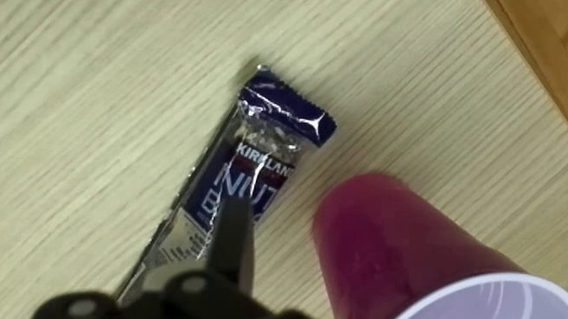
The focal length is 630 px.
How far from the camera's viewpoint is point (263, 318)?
0.336ft

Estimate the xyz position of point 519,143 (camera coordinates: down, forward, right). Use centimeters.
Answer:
(-0.8, 33.5, 12.6)

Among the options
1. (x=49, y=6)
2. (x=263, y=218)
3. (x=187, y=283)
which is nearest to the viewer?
(x=187, y=283)

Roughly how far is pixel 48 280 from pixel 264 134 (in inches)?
4.91

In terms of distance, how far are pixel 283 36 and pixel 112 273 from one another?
140mm

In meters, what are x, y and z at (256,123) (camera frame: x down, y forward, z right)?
(-0.016, 0.285, -0.012)

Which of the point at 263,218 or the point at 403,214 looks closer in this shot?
the point at 403,214

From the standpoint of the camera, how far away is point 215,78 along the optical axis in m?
0.285

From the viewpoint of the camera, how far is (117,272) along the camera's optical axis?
310mm

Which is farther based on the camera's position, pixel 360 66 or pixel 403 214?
pixel 360 66

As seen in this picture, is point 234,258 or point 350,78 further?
point 350,78

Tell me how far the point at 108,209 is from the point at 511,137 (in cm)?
20.8

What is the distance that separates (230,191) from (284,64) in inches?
2.47

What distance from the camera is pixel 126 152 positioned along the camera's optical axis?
0.947 feet

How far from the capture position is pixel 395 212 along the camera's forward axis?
271 millimetres

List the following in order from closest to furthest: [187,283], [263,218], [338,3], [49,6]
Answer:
[187,283], [49,6], [338,3], [263,218]

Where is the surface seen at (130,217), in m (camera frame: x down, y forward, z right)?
(0.027, 0.301, -0.072)

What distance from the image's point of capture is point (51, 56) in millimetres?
266

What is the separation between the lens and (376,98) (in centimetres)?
30.6

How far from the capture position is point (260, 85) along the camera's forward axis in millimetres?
281

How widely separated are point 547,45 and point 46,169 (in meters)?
1.155

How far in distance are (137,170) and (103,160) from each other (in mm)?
16

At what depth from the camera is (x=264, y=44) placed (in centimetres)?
28.4
